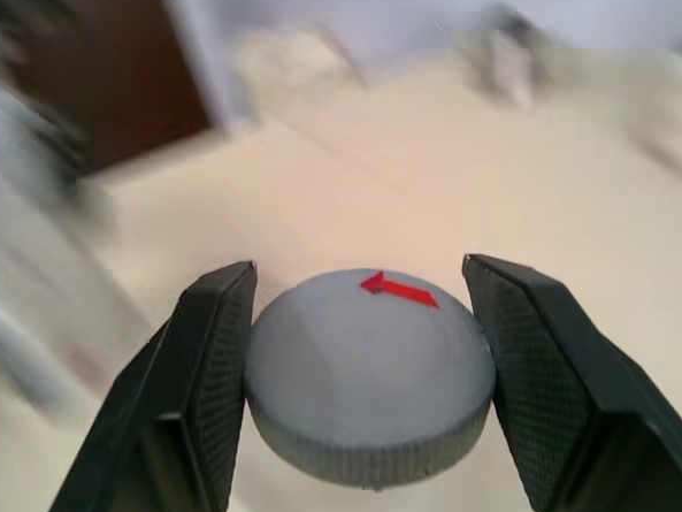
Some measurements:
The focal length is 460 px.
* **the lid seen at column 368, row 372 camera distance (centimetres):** 7.9
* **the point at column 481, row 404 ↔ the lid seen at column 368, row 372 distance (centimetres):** 1.9
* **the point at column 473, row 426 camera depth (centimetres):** 7.5
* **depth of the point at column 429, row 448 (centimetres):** 6.9
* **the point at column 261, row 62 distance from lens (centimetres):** 81.0
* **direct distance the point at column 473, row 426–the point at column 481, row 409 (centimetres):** 0.3
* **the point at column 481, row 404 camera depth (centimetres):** 7.6
